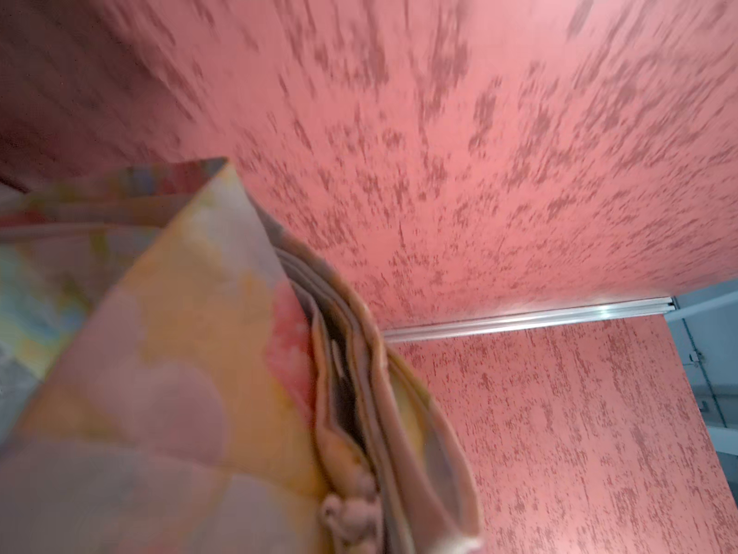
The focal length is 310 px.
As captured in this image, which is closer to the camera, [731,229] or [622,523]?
[731,229]

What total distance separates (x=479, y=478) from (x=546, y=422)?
0.731ft

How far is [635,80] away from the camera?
0.603 ft

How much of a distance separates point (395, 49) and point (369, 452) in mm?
172

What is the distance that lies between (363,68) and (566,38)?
105 millimetres

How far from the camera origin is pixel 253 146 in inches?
8.46

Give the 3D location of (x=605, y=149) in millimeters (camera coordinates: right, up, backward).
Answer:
(180, 91, -237)

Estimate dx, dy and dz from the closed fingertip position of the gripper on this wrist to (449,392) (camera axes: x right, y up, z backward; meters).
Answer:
(0.227, -0.255, -0.785)

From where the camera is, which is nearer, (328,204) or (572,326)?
(328,204)

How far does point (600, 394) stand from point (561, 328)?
0.174 m

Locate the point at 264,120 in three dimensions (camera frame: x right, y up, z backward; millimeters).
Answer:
(-66, 93, -196)

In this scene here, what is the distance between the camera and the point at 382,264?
0.424 metres

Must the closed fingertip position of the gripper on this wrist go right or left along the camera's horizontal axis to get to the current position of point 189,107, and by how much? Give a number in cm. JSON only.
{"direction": "left", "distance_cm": 10.6}

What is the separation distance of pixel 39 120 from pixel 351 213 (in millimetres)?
219

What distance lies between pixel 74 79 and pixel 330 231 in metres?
0.213

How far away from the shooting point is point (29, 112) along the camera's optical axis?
18.2 centimetres

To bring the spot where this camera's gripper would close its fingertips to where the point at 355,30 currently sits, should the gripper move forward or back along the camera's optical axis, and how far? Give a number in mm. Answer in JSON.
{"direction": "forward", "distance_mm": 54}

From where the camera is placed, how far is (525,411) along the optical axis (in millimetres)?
833

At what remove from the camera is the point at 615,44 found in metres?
0.163

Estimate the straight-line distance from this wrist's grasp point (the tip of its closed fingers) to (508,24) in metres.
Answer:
0.187

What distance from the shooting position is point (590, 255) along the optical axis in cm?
44.2

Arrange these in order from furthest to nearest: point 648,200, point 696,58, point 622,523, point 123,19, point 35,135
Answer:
point 622,523
point 648,200
point 35,135
point 696,58
point 123,19

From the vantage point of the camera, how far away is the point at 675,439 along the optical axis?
760 millimetres

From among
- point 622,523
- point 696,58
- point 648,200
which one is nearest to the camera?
point 696,58

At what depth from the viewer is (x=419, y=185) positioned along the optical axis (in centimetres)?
26.6

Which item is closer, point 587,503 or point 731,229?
point 731,229

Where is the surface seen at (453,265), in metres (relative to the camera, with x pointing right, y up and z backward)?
(0.120, 0.016, -0.443)
